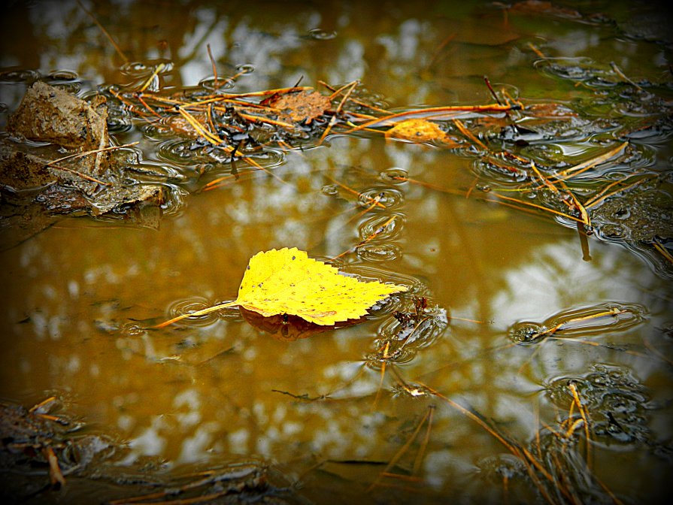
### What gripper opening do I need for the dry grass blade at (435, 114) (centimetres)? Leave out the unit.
0.4

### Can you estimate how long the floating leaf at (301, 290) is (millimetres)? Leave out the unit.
73

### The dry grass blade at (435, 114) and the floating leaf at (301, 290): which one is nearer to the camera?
floating leaf

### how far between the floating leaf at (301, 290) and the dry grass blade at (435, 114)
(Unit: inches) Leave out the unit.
4.4

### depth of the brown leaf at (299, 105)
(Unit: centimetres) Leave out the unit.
30.5

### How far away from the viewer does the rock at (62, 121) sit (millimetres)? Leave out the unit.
279

